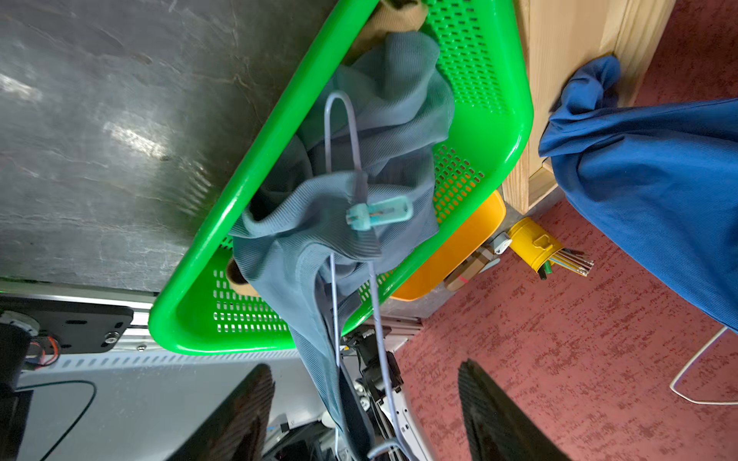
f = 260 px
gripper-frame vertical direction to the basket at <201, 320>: down
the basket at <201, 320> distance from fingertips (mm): 234
